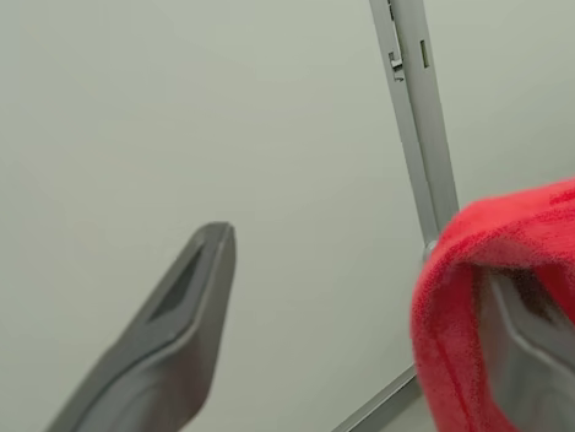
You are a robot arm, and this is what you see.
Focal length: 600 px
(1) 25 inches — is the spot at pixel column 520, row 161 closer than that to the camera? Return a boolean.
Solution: False
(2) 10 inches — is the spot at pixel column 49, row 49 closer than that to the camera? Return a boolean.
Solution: False
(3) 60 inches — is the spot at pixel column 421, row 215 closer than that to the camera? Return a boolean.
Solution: True
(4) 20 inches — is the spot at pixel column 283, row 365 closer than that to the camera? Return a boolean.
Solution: False
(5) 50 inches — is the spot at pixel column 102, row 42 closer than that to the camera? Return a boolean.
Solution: True
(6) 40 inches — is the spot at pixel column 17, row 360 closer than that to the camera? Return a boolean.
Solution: True
